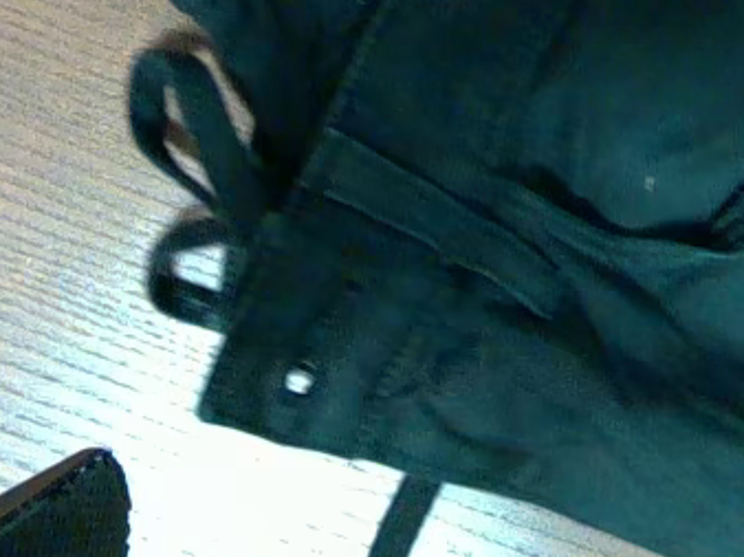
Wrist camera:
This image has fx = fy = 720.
What's the left/right, up/down, in/out move that gets the jaws onto the black soft fabric garment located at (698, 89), in millimetres? A rough figure will do.
right 69 millimeters, up 20 millimeters, forward 126 millimeters
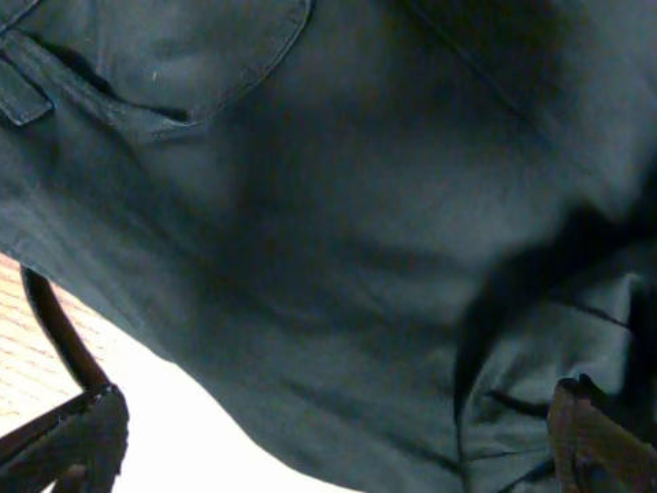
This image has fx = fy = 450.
What's the left/right, up/down, in/out move that gets the jaws onto the black soft fabric garment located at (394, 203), in millimetres? A rough figure will do.
right 30 millimeters, up 4 millimeters, forward 114 millimeters
